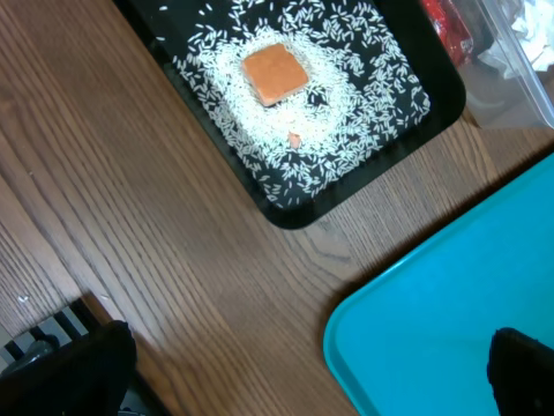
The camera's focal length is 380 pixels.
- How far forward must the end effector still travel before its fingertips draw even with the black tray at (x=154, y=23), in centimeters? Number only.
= 25
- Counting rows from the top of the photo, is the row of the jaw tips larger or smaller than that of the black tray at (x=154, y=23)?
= larger
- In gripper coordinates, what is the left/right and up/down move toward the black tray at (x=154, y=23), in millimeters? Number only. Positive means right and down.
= -121, -74
